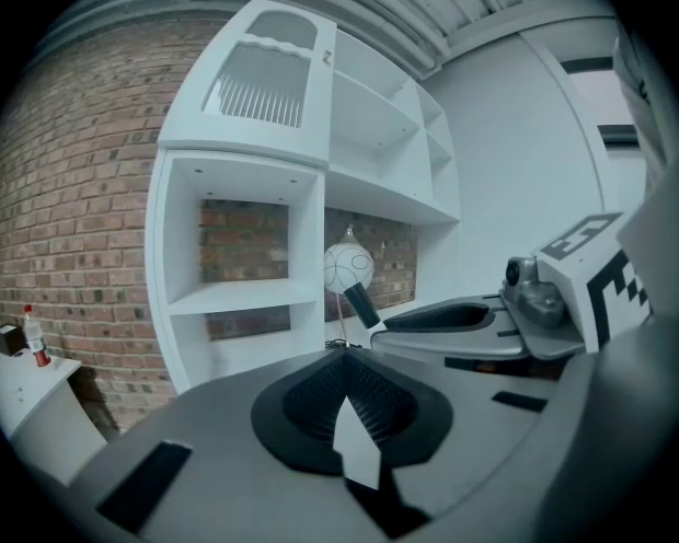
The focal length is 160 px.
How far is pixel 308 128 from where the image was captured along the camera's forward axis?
9.68 inches

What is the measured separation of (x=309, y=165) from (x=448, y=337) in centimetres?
32.9

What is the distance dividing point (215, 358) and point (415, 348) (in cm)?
56.1

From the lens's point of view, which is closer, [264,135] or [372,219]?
[264,135]

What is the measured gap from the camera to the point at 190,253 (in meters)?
0.297

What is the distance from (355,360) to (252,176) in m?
0.348

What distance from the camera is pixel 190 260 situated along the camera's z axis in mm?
299

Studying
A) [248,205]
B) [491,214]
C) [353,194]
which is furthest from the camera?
[491,214]

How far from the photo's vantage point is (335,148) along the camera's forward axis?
1.803 feet

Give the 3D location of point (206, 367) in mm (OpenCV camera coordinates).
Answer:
(-329, 240, 314)

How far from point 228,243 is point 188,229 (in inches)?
7.22

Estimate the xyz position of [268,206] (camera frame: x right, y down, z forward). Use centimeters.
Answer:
(-24.2, -22.2, 51.7)

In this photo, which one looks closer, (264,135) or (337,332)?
(264,135)

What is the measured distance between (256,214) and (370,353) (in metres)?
0.553

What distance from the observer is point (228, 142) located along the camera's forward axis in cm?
18.7

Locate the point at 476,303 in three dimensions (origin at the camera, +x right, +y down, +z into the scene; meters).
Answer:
(0.114, 0.028, 0.113)

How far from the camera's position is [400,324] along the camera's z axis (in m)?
0.137

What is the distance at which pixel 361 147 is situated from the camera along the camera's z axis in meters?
0.609

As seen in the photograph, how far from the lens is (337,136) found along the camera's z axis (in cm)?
54.6

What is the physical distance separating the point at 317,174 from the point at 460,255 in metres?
0.720

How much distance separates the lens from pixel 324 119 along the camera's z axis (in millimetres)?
258

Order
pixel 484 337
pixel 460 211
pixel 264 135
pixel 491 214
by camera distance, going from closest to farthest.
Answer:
pixel 484 337, pixel 264 135, pixel 491 214, pixel 460 211
